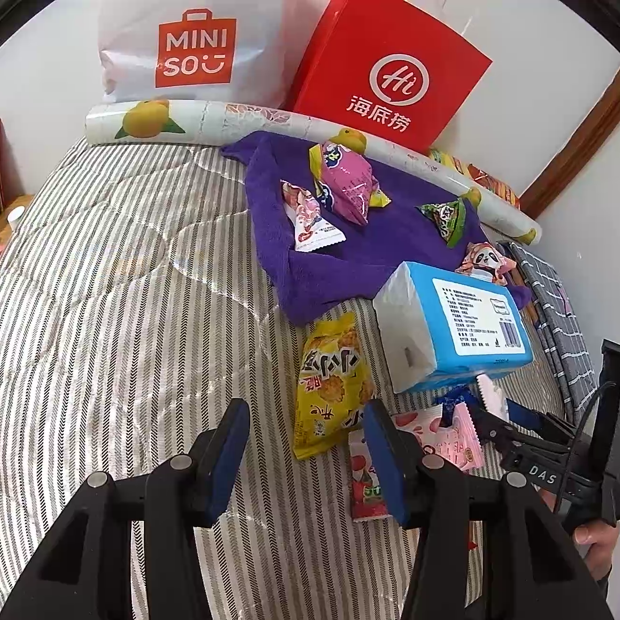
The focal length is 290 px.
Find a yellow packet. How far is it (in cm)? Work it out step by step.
Location: (336, 386)
Opposite edges: (298, 383), (373, 389)
Apparent size = sqrt((373 - 298)**2 + (389 - 383)**2) = 75 px
True size ~ 4.5 cm
Depth = focal length * true size / apparent size = 290 * 4.5 / 75 = 17.4 cm
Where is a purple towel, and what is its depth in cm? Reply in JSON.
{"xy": [310, 281], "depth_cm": 20.5}
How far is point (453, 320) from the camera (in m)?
0.20
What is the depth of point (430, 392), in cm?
23.3
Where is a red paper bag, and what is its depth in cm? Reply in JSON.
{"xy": [405, 93], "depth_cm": 28.5}
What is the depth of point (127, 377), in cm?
15.8
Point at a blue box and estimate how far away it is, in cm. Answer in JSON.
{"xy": [450, 328], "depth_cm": 19.0}
